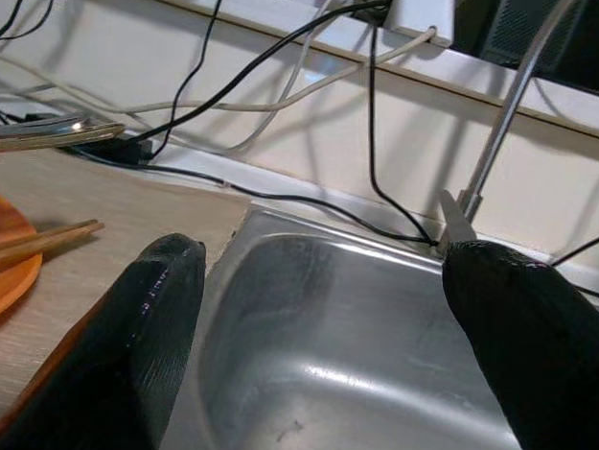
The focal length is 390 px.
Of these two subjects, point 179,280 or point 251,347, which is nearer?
point 179,280

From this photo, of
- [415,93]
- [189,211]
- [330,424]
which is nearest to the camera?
[189,211]

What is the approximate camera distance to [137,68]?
483 mm

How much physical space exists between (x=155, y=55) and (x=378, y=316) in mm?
419

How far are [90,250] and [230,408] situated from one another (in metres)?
0.239

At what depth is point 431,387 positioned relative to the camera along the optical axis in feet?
1.536

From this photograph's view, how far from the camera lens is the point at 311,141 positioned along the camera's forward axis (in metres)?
0.508

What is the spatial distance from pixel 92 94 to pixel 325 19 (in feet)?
1.007

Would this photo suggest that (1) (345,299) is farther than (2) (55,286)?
Yes

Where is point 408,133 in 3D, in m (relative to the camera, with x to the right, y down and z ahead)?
(0.142, -0.118, 0.499)

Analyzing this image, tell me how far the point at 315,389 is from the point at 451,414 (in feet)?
0.555

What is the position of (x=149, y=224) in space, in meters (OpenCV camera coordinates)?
(-0.116, -0.001, 0.299)

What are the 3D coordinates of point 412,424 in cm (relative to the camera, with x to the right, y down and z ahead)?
(13.0, 22.9, 44.5)

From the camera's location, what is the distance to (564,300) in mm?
67

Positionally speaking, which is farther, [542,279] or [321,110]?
[321,110]

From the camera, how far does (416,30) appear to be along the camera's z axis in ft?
1.373

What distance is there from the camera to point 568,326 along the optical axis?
6.2cm

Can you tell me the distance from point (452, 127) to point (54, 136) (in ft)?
1.498

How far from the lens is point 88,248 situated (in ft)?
0.743

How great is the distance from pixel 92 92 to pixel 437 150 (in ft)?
1.479

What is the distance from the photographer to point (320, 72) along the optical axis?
0.477 m

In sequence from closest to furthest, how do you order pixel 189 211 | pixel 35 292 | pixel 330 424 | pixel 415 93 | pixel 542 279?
pixel 542 279 < pixel 35 292 < pixel 189 211 < pixel 330 424 < pixel 415 93

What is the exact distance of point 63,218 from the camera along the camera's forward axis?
27.5 centimetres
